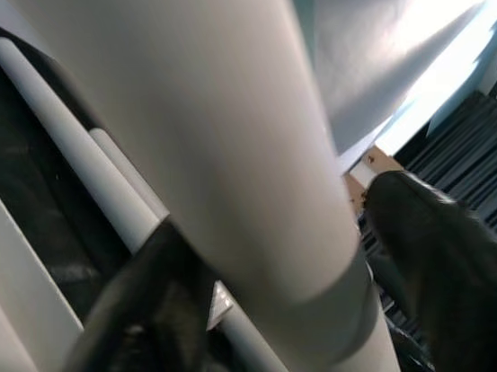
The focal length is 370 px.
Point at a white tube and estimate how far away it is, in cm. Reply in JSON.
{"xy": [261, 173], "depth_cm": 5.6}
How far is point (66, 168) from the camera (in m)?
0.331
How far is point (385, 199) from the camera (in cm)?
8.9
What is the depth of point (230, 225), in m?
0.060
